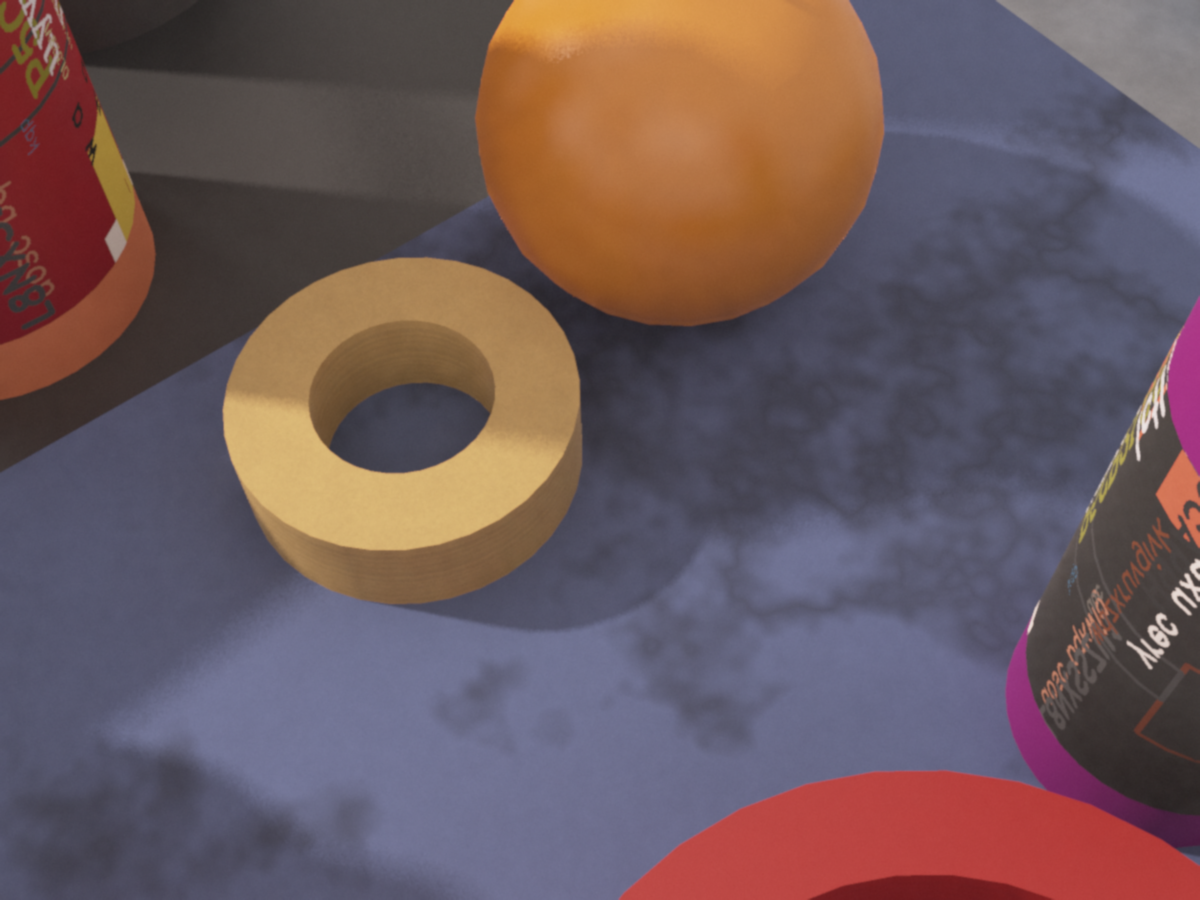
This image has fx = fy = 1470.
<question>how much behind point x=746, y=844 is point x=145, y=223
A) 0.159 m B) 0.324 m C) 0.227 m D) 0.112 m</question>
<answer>D</answer>
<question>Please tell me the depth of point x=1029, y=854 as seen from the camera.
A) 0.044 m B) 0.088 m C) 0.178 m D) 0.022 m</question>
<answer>C</answer>
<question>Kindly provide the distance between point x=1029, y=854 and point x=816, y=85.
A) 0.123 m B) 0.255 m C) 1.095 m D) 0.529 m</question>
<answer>A</answer>
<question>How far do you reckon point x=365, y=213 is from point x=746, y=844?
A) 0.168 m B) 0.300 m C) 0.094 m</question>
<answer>A</answer>
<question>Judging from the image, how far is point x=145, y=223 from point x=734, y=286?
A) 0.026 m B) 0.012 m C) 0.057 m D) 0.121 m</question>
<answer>D</answer>
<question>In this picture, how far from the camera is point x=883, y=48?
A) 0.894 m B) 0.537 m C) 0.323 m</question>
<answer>C</answer>
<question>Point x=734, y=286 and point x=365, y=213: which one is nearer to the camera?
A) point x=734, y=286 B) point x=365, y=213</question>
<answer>A</answer>
